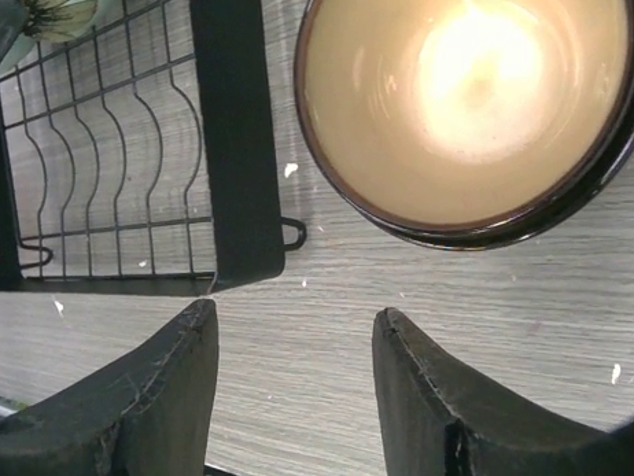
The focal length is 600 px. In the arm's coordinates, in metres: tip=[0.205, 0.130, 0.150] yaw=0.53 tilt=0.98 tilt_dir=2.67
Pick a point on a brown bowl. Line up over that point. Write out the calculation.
Brown bowl: at (485, 37)
Spot straight below the gripper: (502, 259)
Error right in the picture ~ 0.003 m
Error up in the picture ~ 0.088 m
Picture right, in the arm's axes = (cos(yaw), sin(yaw)) = (cos(0.53), sin(0.53)) = (0.863, 0.506)
Picture up, in the arm's axes = (-sin(yaw), cos(yaw)) = (-0.506, 0.863)
Move = error right * picture right + error up * picture up = 0.003 * (0.863, 0.506) + 0.088 * (-0.506, 0.863) = (-0.042, 0.077) m
Target = tip + move = (0.205, 0.130) + (-0.042, 0.077) = (0.163, 0.207) m
Length of the move = sqrt((-0.042)**2 + 0.077**2) = 0.088 m
Lined up before the move (within 0.02 m)? 0.088 >= 0.02, so no
